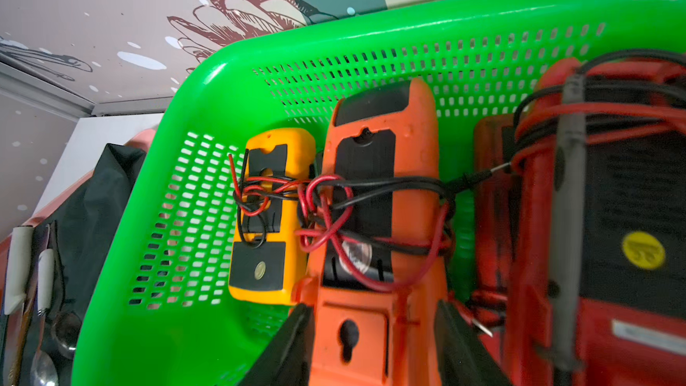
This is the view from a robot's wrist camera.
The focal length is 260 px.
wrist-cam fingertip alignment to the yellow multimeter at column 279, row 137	8.4 cm to the left / 0.5 cm up
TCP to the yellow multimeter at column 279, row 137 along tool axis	15.7 cm
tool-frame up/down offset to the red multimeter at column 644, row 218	2.6 cm up
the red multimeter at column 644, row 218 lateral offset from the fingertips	10.4 cm to the right
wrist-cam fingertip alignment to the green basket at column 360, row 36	0.9 cm to the left / 8.2 cm up
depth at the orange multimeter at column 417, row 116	15.4 cm
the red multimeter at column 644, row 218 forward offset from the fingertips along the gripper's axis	2.0 cm
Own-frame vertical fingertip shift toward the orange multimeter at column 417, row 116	up
